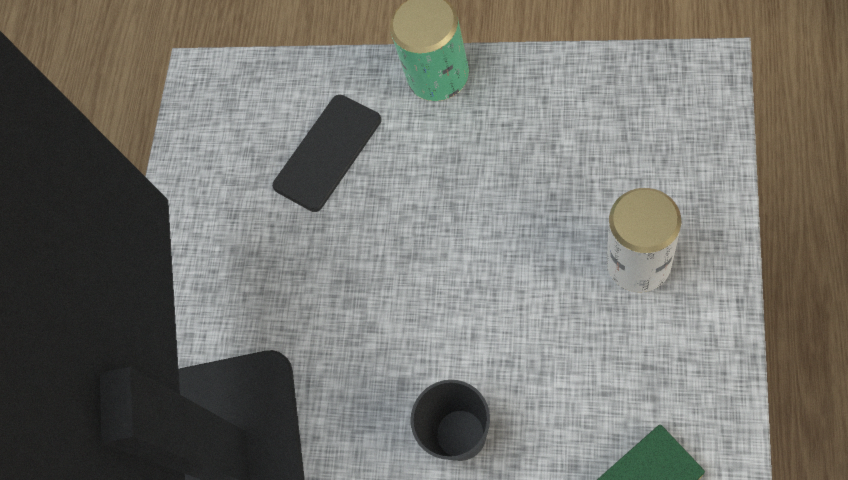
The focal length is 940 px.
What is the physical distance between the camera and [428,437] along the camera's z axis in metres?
0.92

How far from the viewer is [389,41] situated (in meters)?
2.04

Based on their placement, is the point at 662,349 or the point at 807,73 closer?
the point at 662,349

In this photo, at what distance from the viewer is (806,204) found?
1.75 m

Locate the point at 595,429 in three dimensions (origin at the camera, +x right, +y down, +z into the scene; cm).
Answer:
(16.9, 18.7, 93.4)

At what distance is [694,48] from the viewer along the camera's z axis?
1.07 meters

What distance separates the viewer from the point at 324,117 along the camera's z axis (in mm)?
1109

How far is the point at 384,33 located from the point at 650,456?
1.36m

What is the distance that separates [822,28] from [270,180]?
4.259 ft

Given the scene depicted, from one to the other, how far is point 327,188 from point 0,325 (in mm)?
502

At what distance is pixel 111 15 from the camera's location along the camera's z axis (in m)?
2.19

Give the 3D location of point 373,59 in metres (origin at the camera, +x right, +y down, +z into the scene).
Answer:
(-0.061, -0.217, 1.138)

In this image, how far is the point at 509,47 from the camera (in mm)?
1113

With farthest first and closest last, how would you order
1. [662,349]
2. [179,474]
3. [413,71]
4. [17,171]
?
[413,71], [662,349], [179,474], [17,171]

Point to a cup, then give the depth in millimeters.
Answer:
(450, 420), 956 millimeters

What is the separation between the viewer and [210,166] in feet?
3.67

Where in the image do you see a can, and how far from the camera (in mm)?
(642, 239), 871 mm

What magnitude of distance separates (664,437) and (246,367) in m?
0.43

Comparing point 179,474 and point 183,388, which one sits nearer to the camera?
point 179,474
